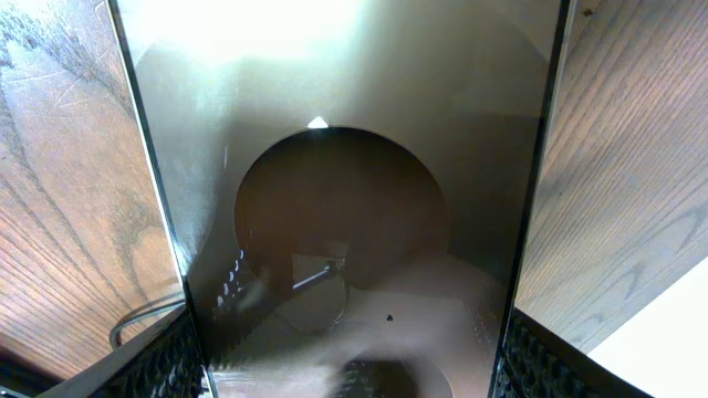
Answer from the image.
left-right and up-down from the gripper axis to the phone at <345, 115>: 0 centimetres left; 5 centimetres up
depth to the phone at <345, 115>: 8 centimetres
